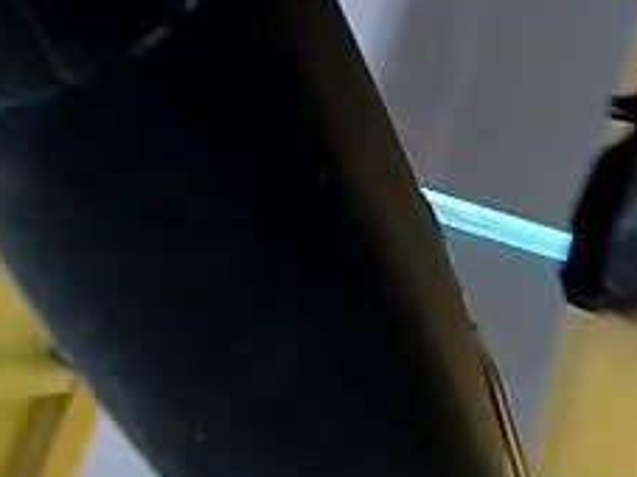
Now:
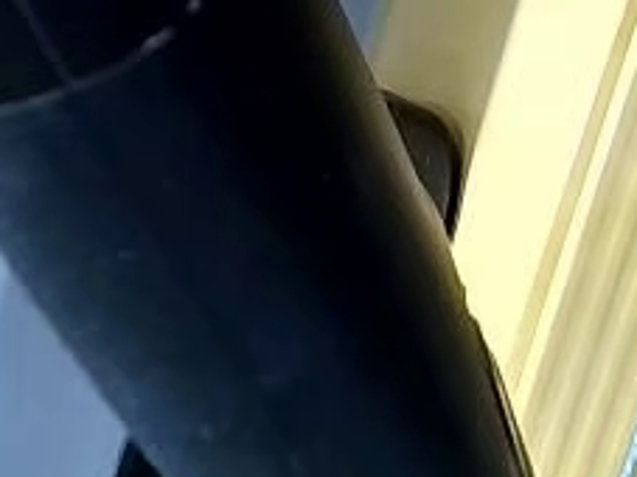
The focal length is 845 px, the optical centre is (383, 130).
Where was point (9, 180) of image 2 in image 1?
on the gripper
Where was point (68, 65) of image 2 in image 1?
on the gripper
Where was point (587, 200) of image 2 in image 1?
out of view
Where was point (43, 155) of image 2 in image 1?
on the gripper
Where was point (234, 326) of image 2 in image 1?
on the gripper
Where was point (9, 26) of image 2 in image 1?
on the gripper
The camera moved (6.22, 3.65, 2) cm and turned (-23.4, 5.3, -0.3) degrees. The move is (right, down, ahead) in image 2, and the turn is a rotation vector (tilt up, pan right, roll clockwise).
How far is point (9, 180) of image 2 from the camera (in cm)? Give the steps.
Same point in image 1: it moves with the camera, so can't triangulate
Depth ~ 6.1 cm
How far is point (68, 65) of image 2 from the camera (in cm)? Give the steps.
Same point in image 1: it moves with the camera, so can't triangulate
Depth ~ 5.6 cm
